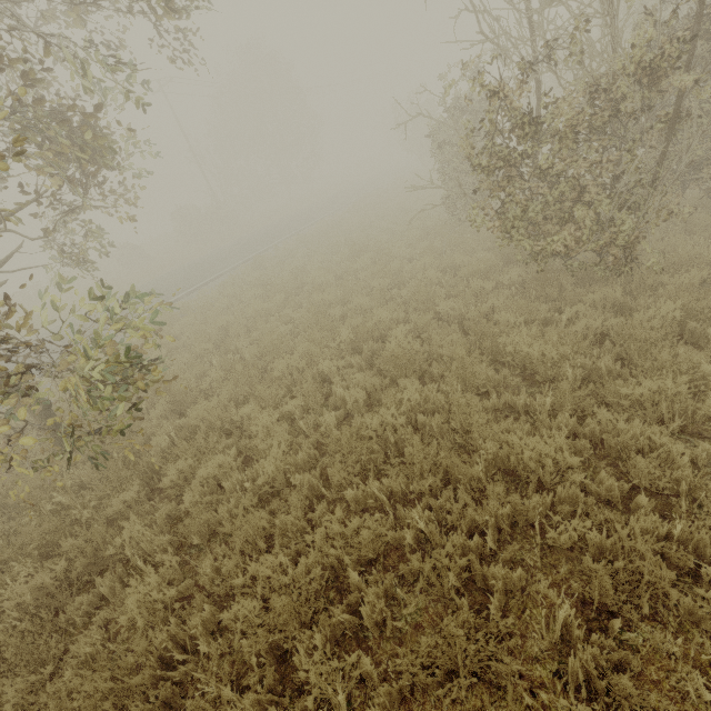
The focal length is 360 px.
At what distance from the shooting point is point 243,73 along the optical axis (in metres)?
34.3

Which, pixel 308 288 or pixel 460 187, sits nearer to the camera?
pixel 460 187

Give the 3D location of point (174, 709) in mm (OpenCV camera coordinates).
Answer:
(-1563, 3064, 3078)

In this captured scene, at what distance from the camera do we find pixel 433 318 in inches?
312

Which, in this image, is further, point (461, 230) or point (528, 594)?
point (461, 230)

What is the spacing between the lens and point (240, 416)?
21.3ft

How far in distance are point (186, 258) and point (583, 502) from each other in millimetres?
28470

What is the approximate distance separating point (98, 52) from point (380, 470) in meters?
6.10

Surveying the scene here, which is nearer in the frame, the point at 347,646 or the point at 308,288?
the point at 347,646

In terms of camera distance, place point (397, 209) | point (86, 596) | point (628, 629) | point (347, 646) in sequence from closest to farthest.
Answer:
point (628, 629) < point (347, 646) < point (86, 596) < point (397, 209)

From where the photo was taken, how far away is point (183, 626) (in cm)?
334

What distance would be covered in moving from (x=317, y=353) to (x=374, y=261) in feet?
19.7

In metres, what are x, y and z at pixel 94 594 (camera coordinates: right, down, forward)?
(-3.07, 2.82, 4.18)

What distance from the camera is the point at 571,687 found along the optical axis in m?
2.47

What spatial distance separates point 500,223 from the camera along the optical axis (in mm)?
5926

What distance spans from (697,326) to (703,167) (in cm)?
404

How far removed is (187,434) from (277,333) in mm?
3183

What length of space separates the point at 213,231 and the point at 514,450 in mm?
33493

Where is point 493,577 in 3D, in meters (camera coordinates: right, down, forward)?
(1.18, 1.90, 3.04)

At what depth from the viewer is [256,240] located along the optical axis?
22.7m

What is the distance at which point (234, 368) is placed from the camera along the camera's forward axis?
25.4 feet

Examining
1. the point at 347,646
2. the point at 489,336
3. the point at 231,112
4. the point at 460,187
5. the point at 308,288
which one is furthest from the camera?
the point at 231,112
